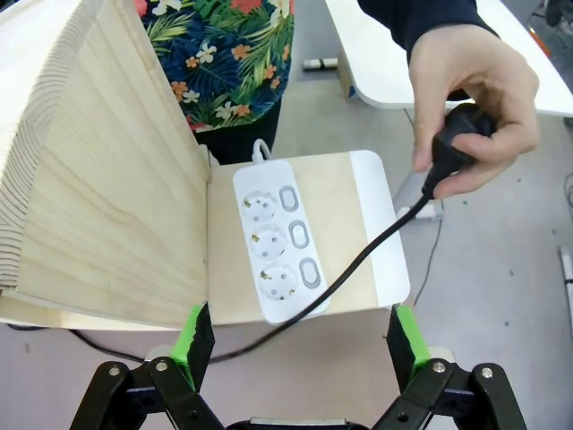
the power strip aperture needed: 6.8 cm
